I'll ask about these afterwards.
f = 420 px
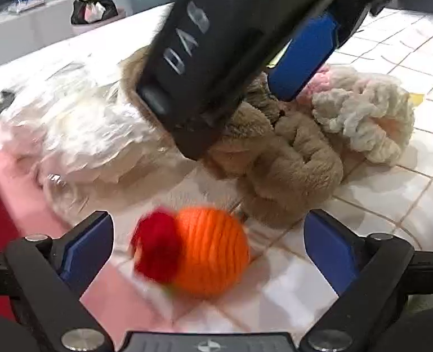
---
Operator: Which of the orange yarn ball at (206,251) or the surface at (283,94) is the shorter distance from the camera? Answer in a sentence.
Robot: Comparing how far the orange yarn ball at (206,251) and the surface at (283,94) are from the camera, the nearer is the orange yarn ball at (206,251).
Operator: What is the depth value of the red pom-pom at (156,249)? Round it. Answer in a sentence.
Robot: Looking through the camera, the red pom-pom at (156,249) is about 0.17 m away.
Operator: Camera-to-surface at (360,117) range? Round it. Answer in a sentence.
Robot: The surface at (360,117) lies at roughly 0.20 m from the camera.
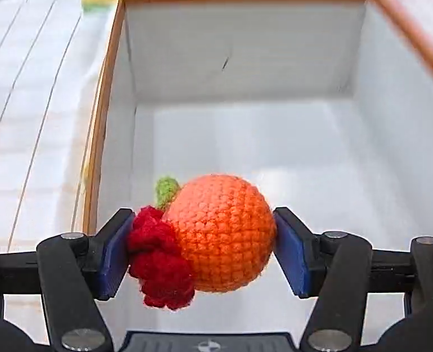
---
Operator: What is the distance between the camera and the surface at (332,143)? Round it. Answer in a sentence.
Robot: The camera sees the surface at (332,143) at a depth of 0.34 m.
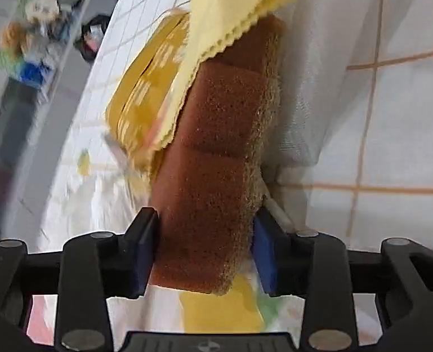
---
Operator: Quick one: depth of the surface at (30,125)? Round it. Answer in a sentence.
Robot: The camera is separated from the surface at (30,125) by 1.75 m.
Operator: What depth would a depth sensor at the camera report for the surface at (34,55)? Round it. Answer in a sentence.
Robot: Measured from the camera, the surface at (34,55) is 1.61 m away.
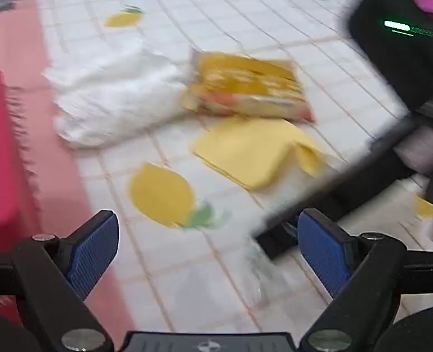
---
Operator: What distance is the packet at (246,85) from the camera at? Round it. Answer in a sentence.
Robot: Seen from the camera, the packet at (246,85) lies at a depth of 0.36 m.
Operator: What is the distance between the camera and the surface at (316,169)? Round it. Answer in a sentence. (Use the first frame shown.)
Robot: Seen from the camera, the surface at (316,169) lies at a depth of 0.20 m.
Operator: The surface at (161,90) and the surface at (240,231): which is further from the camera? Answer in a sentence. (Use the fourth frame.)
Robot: As for the surface at (161,90) and the surface at (240,231), the farther away is the surface at (161,90).
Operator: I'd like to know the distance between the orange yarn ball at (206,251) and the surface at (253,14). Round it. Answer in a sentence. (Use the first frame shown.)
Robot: The direct distance between the orange yarn ball at (206,251) and the surface at (253,14) works out to 0.11 m.
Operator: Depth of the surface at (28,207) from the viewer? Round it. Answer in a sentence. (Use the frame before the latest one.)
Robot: From where the picture was taken, the surface at (28,207) is about 1.52 m away.
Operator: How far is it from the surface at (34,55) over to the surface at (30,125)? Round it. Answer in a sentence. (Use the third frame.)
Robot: The segment joining the surface at (34,55) and the surface at (30,125) has a length of 0.32 m.
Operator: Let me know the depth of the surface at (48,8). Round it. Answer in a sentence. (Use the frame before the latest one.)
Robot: The depth at the surface at (48,8) is 1.64 m.
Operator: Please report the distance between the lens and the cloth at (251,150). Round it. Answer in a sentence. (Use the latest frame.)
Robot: The cloth at (251,150) is at a depth of 0.35 m.
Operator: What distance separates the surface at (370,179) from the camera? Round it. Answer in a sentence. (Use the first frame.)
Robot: The camera is separated from the surface at (370,179) by 0.24 m.
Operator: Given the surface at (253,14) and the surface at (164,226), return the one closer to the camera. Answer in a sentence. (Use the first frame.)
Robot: Of the surface at (253,14) and the surface at (164,226), the camera is closer to the surface at (253,14).
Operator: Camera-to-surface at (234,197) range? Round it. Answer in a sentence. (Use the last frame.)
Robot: The surface at (234,197) sits 0.31 m from the camera.
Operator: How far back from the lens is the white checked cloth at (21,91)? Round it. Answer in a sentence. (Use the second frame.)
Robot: Relative to the camera, the white checked cloth at (21,91) sits at a depth of 0.38 m.
